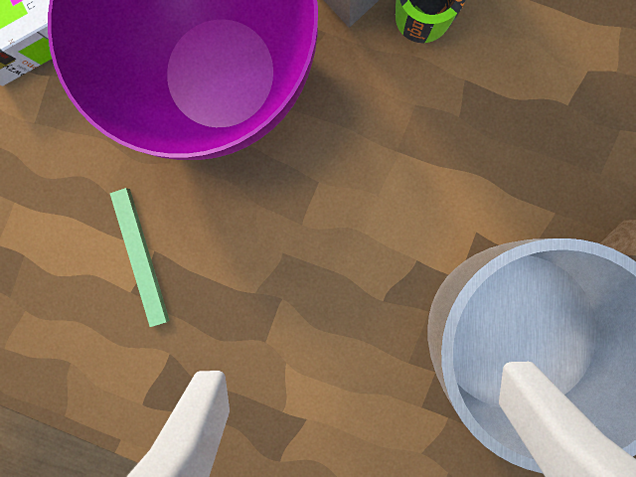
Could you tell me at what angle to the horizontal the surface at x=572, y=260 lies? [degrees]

84 deg.

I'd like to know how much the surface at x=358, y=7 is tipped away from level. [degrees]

90 deg.

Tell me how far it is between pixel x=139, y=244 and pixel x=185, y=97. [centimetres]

8.4 cm.

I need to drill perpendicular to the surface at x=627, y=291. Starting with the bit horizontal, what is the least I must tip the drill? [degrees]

2 deg.

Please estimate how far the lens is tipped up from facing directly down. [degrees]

3 deg.

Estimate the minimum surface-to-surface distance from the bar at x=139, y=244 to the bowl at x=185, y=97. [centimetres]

3.8 cm.

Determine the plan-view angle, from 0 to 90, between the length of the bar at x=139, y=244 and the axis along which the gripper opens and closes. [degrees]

75 deg.

